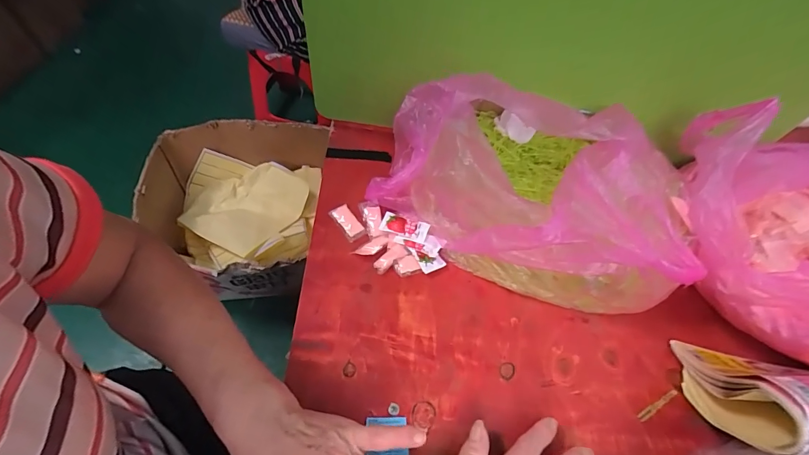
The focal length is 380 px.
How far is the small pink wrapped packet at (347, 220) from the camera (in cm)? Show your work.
Edge pixels: (336, 207), (359, 237)
Real size: about 4.6 cm
Size in the image = sqrt((359 - 336)^2 + (237 - 207)^2) = 38 px
Depth = focal length * real size / size in the image = 380 * 4.6 / 38 = 46.0 cm
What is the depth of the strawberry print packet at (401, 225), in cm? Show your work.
Edge pixels: (382, 219), (427, 234)
Real size: about 5.7 cm
Size in the image = sqrt((427 - 382)^2 + (234 - 219)^2) = 47 px
Depth = focal length * real size / size in the image = 380 * 5.7 / 47 = 46.1 cm
